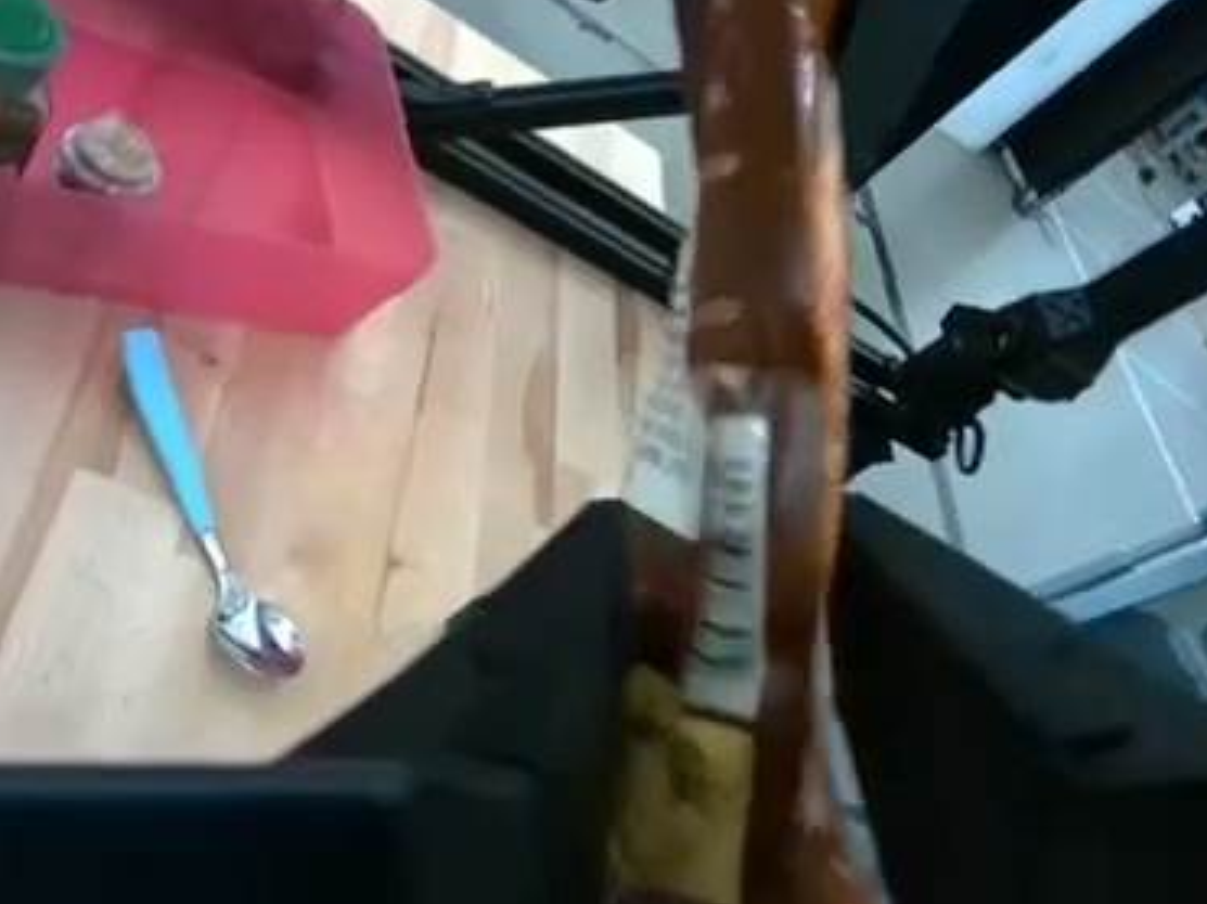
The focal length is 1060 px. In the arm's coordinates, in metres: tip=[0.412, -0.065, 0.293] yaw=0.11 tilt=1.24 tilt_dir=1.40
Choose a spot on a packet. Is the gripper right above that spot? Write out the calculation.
Packet: at (756, 248)
Where the gripper would land: below the picture
Gap right in the picture ≈ -0.024 m
Gap up in the picture ≈ 0.002 m
Picture right, in the arm's axes = (cos(yaw), sin(yaw)) = (cos(0.11), sin(0.11)) = (0.994, 0.110)
Picture up, in the arm's axes = (-sin(yaw), cos(yaw)) = (-0.110, 0.994)
Move = gap right * picture right + gap up * picture up = -0.024 * (0.994, 0.110) + 0.002 * (-0.110, 0.994) = (-0.024, -0.001) m
Goal = tip + move = (0.412, -0.065) + (-0.024, -0.001) = (0.388, -0.066) m
Distance to move = sqrt((-0.024)^2 + (-0.001)^2) = 0.024 m
Lined up (within 0.02 m)? 0.024 >= 0.02, so no
